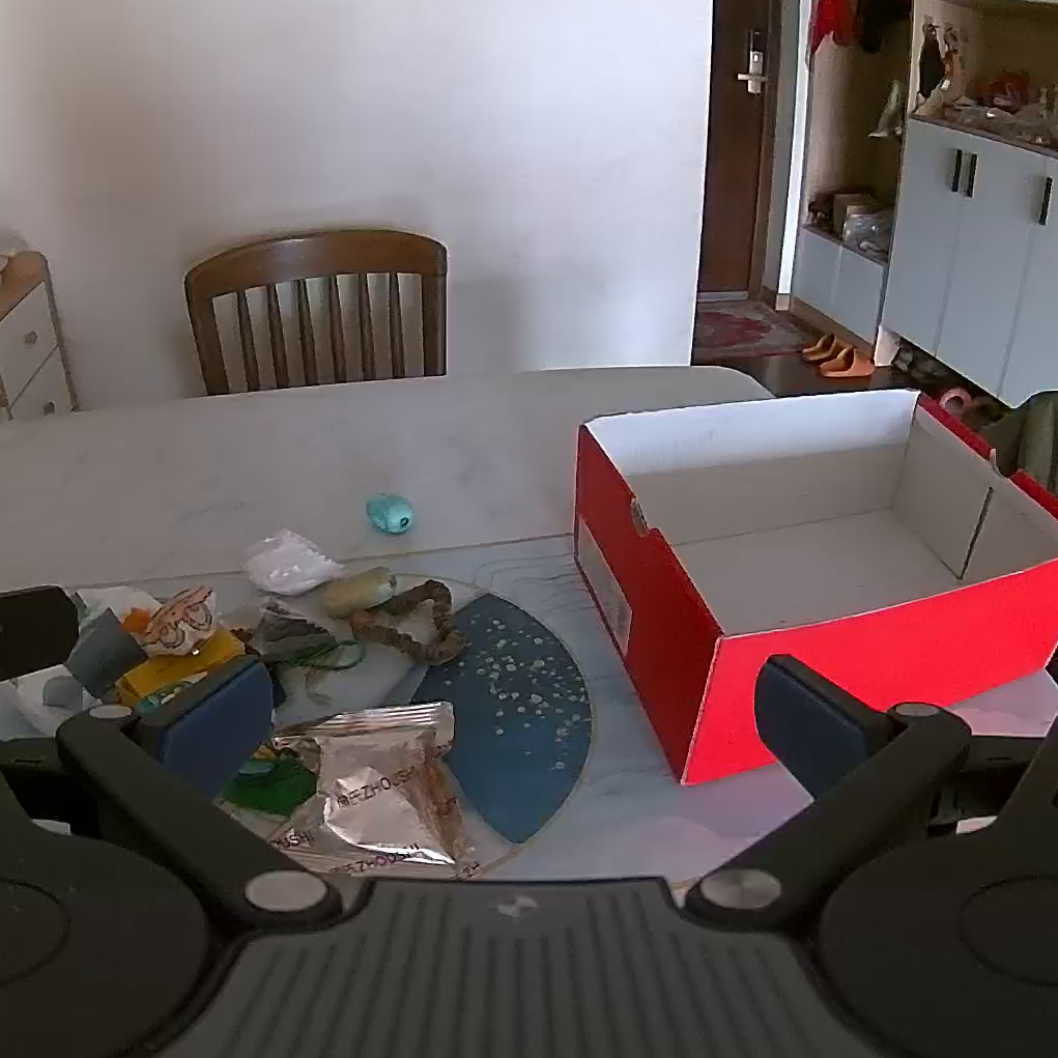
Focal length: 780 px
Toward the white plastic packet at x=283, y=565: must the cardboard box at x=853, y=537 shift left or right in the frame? left
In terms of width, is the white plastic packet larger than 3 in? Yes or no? No.
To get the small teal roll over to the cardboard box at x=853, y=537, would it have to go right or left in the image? right
